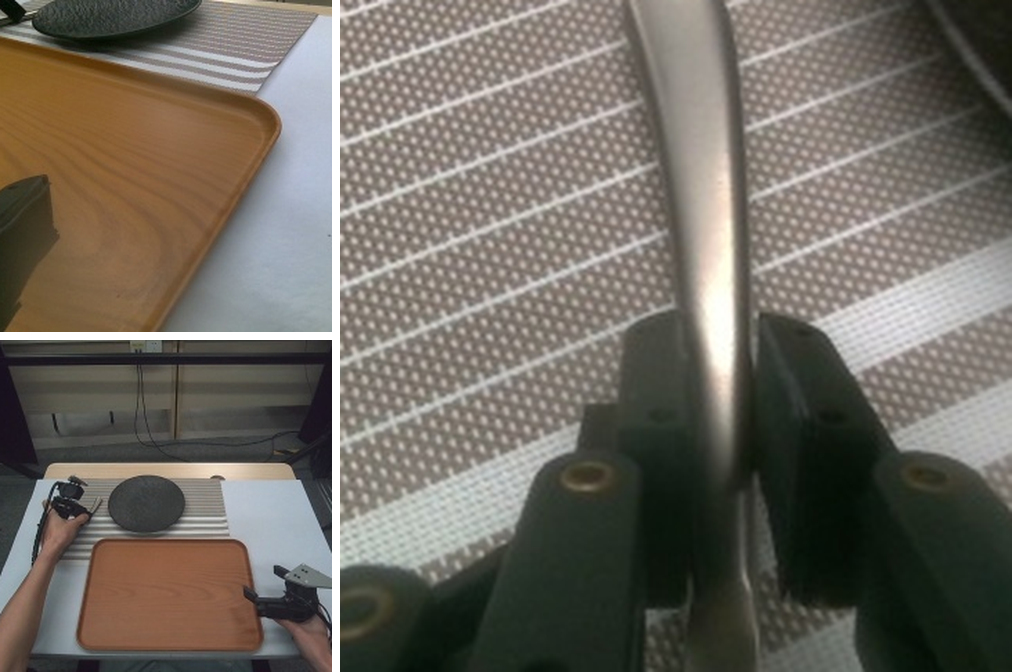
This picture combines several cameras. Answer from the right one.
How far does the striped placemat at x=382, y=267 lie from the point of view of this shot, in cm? Approx. 11.5 cm.
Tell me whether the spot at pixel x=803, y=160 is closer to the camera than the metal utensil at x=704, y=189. No.
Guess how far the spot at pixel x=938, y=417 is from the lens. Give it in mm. Approx. 115 mm.
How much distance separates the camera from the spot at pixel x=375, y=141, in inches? Approx. 4.7 in.
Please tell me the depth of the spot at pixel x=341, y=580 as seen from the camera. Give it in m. Approx. 0.059 m.
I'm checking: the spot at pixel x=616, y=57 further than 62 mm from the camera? Yes.
